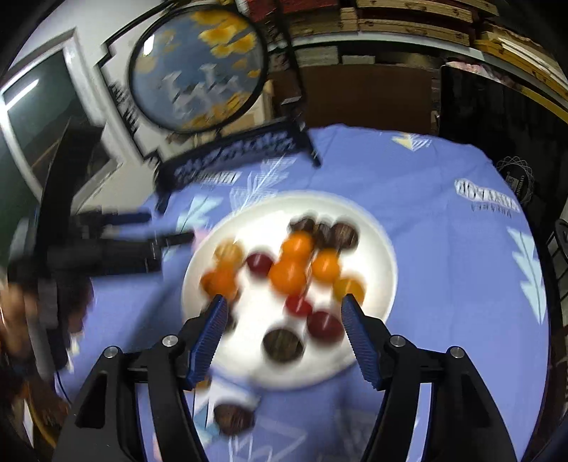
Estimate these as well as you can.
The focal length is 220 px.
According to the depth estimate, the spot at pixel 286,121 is 416 millimetres from the camera.
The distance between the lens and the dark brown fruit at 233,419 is 155 millimetres.
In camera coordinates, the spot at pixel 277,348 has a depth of 185 millimetres.
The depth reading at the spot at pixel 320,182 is 389 millimetres.
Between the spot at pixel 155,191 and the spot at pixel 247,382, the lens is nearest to the spot at pixel 247,382.
